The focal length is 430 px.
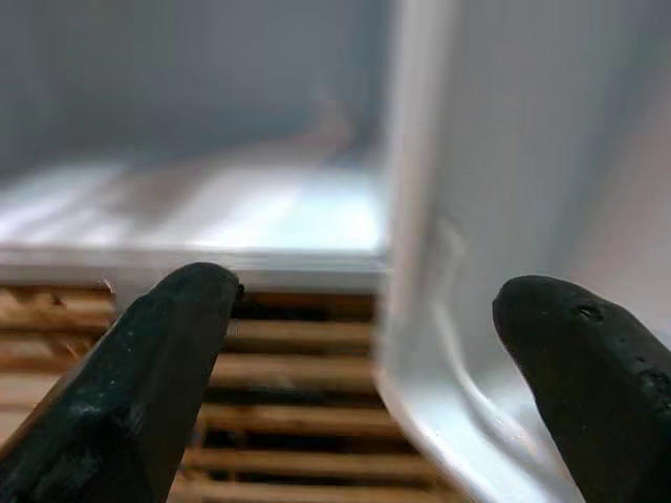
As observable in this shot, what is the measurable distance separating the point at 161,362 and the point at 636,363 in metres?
0.07

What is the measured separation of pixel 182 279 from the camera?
3.32 inches

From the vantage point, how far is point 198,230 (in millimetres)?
314

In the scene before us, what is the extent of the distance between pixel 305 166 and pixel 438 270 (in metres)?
0.29

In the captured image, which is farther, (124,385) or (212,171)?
(212,171)

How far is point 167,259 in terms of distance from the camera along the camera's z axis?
29.7 cm

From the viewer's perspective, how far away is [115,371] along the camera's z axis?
0.06 metres

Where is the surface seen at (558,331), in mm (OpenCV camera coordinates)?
(41, 16, 78)

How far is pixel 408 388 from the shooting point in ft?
0.49

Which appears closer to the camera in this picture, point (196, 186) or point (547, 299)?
point (547, 299)

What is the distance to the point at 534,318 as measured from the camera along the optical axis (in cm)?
8.6

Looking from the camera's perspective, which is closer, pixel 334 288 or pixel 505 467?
pixel 505 467

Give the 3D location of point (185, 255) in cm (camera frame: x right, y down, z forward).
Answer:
(-10.5, 0.6, 29.7)

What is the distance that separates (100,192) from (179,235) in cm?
9.8

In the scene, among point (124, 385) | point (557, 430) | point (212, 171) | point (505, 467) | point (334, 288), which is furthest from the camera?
point (212, 171)

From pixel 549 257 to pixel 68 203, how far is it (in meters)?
0.34

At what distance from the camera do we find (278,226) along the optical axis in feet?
1.06

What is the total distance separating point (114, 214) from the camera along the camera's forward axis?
0.32 meters

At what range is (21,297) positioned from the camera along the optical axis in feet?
1.00

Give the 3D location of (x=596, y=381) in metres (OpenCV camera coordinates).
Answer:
(0.043, 0.022, 0.068)

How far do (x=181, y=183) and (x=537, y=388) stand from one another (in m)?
0.34

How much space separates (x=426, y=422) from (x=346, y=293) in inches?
6.30

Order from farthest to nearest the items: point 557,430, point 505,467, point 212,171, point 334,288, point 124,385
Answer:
point 212,171 > point 334,288 > point 505,467 > point 557,430 > point 124,385
